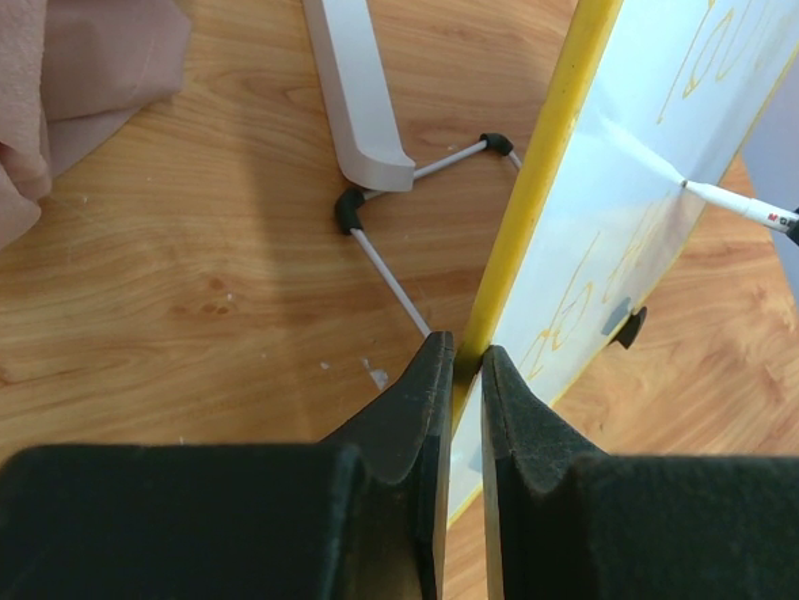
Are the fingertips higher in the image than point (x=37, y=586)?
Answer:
Yes
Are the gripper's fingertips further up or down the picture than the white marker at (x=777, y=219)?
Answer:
Down
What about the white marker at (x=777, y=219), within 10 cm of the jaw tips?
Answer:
No
